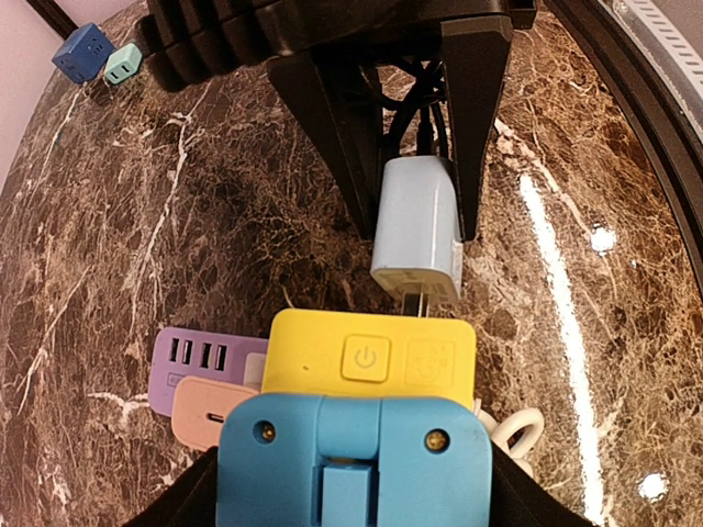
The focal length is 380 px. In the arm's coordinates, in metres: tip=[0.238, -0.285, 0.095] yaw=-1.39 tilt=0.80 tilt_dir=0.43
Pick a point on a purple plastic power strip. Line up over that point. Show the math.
Purple plastic power strip: at (233, 359)
Going straight down, the gripper lands at: (351, 464)
Gap right in the picture ≈ -0.073 m
Gap up in the picture ≈ 0.036 m
Picture right, in the arm's axes = (cos(yaw), sin(yaw)) = (cos(-1.39), sin(-1.39)) = (0.180, -0.984)
Picture up, in the arm's axes = (-sin(yaw), cos(yaw)) = (0.984, 0.180)
Move = gap right · picture right + gap up · picture up = -0.073 · (0.180, -0.984) + 0.036 · (0.984, 0.180) = (0.022, 0.078) m
New position = tip + move = (0.238, -0.285) + (0.022, 0.078) = (0.260, -0.207) m
Distance to move = √(0.022² + 0.078²) = 0.081 m
Lined up to begin with (within 0.02 m)? 0.081 ≥ 0.02, so no
